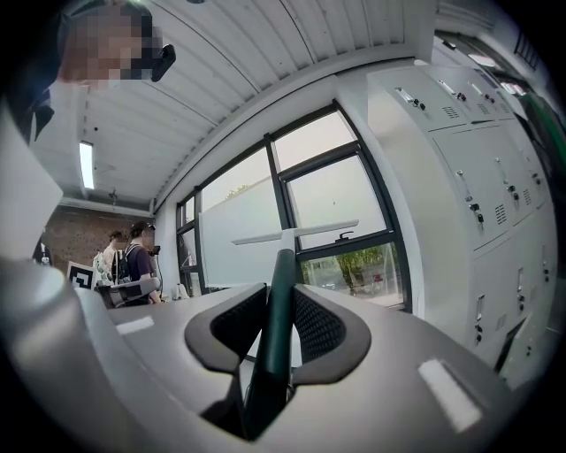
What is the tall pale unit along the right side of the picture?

A set of lockers

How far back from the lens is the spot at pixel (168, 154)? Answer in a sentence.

The spot at pixel (168, 154) lies at roughly 163.3 cm from the camera.

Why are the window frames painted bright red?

The window frames are not red; they are black or very dark.

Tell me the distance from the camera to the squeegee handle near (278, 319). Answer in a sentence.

The squeegee handle near (278, 319) has a depth from the camera of 8.7 cm.

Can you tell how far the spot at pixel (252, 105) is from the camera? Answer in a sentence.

The distance between the lens and the spot at pixel (252, 105) is 120.0 cm.

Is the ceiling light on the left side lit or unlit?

Lit

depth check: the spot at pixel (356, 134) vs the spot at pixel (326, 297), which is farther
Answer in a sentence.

Of the two, the spot at pixel (356, 134) and the spot at pixel (326, 297), the farther is the spot at pixel (356, 134).

